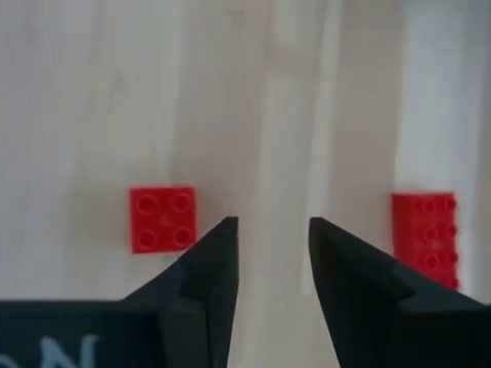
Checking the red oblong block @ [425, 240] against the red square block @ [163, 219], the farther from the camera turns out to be the red oblong block.
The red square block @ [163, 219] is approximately 3.0 centimeters in width.
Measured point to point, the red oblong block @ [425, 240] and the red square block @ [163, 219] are 15.3 centimeters apart.
